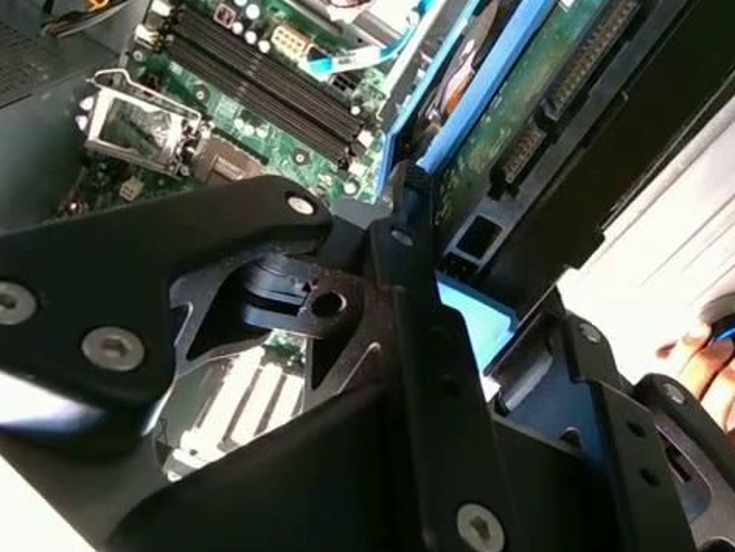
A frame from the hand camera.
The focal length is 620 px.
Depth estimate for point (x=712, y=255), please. 16.5 inches
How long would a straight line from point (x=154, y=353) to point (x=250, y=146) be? 14.3 inches
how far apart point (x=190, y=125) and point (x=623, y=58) 14.0 inches
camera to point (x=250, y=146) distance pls 16.5 inches
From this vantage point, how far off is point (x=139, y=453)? 2.8 inches
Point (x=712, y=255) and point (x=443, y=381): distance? 16.1 inches
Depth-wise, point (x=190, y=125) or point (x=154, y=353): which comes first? point (x=154, y=353)
